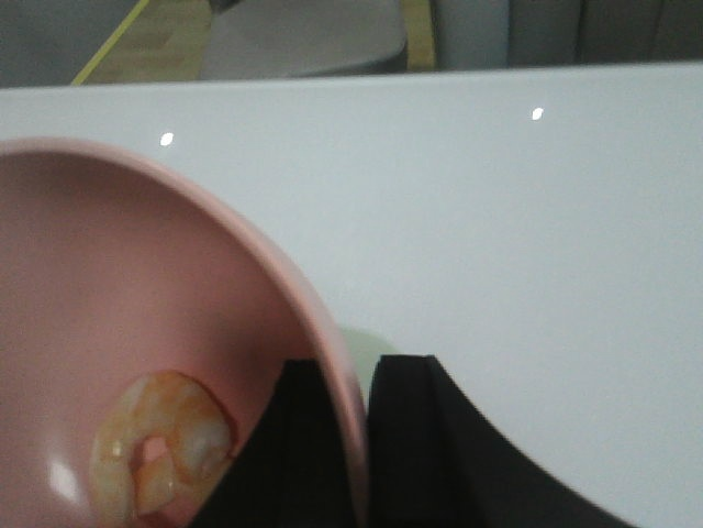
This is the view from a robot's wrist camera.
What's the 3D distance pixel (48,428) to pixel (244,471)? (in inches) 4.1 inches
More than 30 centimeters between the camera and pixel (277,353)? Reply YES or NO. NO
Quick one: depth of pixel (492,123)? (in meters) 0.486 meters
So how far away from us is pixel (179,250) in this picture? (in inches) 5.6 inches
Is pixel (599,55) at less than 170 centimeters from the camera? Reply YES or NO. YES
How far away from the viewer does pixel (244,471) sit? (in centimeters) 8.1 centimeters
